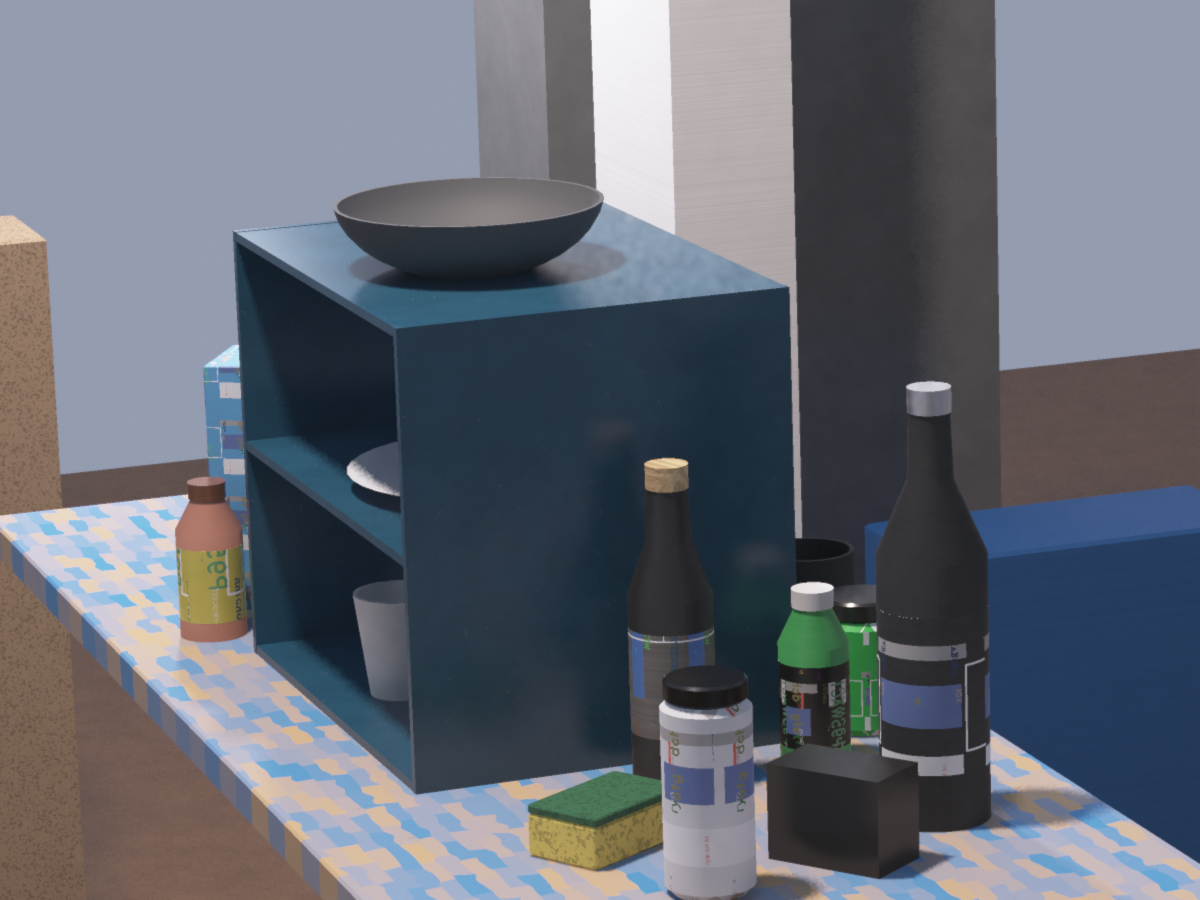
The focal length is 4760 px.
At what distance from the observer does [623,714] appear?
11.102ft

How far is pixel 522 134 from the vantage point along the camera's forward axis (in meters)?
5.08

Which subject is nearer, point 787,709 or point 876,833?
point 876,833

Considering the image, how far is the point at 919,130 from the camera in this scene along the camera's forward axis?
202.37 inches

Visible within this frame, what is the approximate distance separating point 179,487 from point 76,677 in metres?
1.13

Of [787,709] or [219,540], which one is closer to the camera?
[787,709]

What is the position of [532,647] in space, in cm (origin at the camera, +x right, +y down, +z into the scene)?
(-4.7, 13.9, 334.8)

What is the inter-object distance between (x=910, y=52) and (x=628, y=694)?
186.3 centimetres

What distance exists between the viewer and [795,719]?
11.025 feet

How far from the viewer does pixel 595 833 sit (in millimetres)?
3157

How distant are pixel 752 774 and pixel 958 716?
185 mm

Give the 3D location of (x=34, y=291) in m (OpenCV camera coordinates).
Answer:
(-0.601, -0.169, 5.060)

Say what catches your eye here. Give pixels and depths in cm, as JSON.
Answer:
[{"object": "jar", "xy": [707, 783], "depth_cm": 306.9}, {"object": "block", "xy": [843, 810], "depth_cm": 313.4}]

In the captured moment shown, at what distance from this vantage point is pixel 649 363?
10.939 ft

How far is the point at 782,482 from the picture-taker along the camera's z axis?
338.9 centimetres

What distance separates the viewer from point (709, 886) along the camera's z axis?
3.08 meters

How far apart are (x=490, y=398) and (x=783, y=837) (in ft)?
1.24

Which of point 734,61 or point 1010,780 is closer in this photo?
point 1010,780
